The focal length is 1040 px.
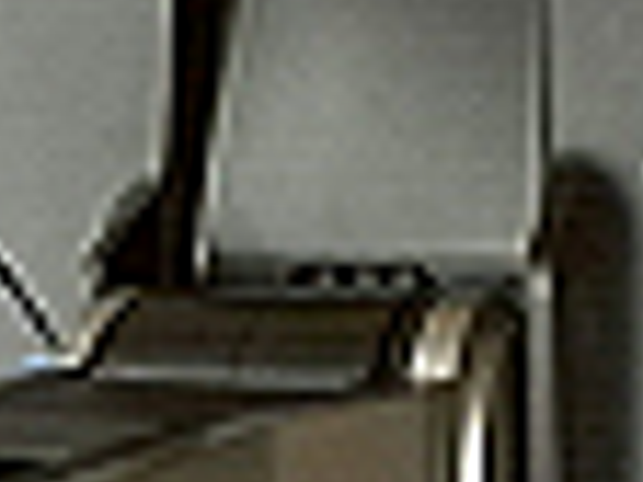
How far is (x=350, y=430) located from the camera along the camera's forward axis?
11.87 inches

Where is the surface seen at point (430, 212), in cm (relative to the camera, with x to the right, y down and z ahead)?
(5.1, -1.3, 47.3)

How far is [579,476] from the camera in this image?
0.384 metres

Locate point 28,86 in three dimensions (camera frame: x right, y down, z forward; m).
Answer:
(-0.150, -0.081, 0.548)

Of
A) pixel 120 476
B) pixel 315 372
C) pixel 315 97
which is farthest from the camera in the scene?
pixel 315 97

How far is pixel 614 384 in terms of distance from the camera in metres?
0.388

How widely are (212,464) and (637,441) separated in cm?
19.3

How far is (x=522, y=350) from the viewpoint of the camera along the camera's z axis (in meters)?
0.366

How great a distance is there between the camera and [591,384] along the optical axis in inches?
15.32

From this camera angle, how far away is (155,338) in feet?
1.275

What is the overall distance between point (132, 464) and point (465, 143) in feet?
0.903

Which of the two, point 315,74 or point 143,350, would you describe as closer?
point 143,350

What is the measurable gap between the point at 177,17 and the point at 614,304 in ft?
0.845

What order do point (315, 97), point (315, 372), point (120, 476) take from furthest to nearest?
1. point (315, 97)
2. point (315, 372)
3. point (120, 476)

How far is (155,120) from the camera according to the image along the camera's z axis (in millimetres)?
508

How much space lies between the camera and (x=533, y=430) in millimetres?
366

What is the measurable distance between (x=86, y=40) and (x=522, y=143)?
0.230 meters

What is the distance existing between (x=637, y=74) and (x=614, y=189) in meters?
0.047

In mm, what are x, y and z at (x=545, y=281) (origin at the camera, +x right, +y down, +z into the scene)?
(81, 14, 368)

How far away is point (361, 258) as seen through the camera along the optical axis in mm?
489

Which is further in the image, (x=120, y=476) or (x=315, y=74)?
(x=315, y=74)

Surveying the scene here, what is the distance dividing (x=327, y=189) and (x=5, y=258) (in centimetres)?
16.9
